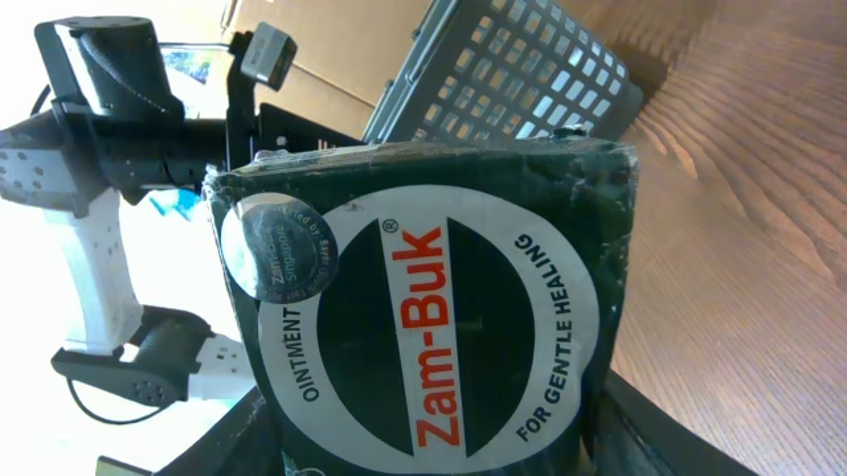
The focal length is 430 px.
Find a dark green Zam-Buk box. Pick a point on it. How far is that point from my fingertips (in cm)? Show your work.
Where the fingertips would meet: pixel (418, 393), depth ≈ 9.5 cm
Dark green Zam-Buk box: pixel (425, 257), depth ≈ 6.8 cm
Ahead = object depth - fingertip depth = 6.8 - 9.5 = -2.7 cm
Right of the fingertips ≈ 0.1 cm
Down from the fingertips ≈ -3.2 cm
Straight-line distance = √(ahead² + right² + down²) = √((-2.7)² + 0.1² + (-3.2)²) = 4.2 cm
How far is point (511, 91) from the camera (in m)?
0.515
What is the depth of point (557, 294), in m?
0.070
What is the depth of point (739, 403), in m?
0.303
